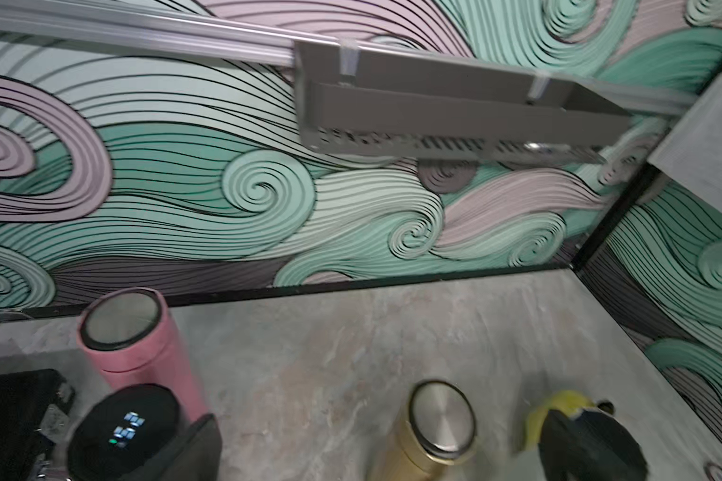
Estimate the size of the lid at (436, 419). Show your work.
Real size ~ 5.4 cm
Endpoints: (410, 419), (474, 419)
Size in pixels = 474 - 410 = 64 px
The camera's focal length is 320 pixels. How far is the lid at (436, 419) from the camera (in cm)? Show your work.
Distance = focal length * real size / size in pixels = 320 * 5.4 / 64 = 27.0 cm
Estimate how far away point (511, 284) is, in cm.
72.1
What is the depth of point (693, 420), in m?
0.555
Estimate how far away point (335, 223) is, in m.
0.572
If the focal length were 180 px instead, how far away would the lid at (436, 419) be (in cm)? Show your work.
Distance = focal length * real size / size in pixels = 180 * 5.4 / 64 = 15.2 cm
